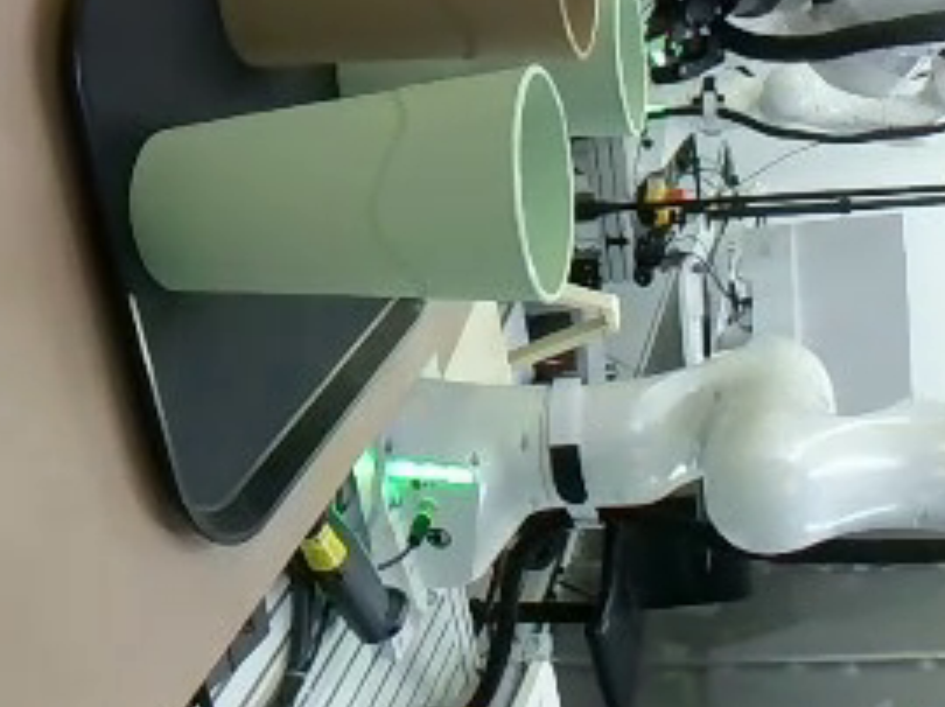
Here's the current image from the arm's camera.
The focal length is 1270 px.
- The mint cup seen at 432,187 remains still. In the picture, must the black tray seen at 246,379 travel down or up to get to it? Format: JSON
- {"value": "up"}
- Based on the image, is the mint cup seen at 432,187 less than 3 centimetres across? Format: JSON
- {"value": false}
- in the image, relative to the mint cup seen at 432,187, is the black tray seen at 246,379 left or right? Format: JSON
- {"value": "left"}
